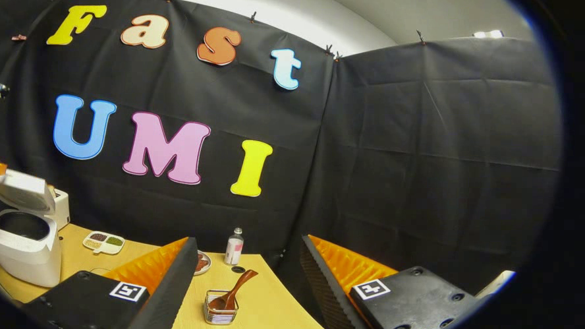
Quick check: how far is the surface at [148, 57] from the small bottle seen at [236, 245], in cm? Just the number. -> 102.4
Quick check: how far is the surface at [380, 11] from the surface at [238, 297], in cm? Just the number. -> 316.1
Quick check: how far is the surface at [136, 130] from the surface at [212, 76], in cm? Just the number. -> 47.3
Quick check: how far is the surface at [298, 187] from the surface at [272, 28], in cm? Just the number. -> 117.5
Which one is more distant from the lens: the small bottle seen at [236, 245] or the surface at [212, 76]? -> surface at [212, 76]
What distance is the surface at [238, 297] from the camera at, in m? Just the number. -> 0.535
